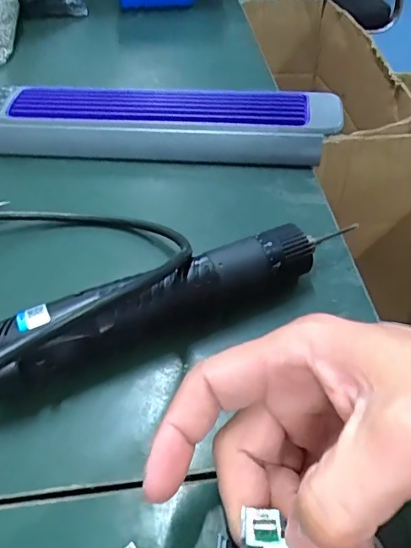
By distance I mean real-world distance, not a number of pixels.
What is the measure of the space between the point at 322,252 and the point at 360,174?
0.570 m

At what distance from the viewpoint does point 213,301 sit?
275 mm

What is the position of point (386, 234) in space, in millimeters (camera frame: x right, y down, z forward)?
(348, -75, 931)

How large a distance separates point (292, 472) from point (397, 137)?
70.1 centimetres

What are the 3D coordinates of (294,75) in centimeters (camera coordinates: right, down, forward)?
(22.4, -49.8, 121.2)

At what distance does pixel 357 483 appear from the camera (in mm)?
140

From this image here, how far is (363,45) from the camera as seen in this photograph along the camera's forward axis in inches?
40.99

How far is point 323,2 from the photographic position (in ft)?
3.504

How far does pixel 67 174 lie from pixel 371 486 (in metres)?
0.330

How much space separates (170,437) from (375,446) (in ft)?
0.251

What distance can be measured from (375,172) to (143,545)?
755 millimetres

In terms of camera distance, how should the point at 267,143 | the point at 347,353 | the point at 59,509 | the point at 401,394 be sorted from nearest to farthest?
the point at 401,394
the point at 347,353
the point at 59,509
the point at 267,143

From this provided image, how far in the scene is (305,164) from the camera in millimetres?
384

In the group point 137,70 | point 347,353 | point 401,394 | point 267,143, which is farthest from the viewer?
point 137,70

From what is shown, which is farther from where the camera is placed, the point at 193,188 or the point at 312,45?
the point at 312,45

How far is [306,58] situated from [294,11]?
0.367ft

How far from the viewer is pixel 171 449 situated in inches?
7.18

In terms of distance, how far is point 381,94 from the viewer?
0.975 meters

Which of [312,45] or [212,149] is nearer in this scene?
[212,149]

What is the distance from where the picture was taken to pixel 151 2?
604 millimetres

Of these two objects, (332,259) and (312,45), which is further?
(312,45)

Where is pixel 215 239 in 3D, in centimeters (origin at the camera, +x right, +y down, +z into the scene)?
(0.8, -2.6, 37.3)

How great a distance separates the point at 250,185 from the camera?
379 mm
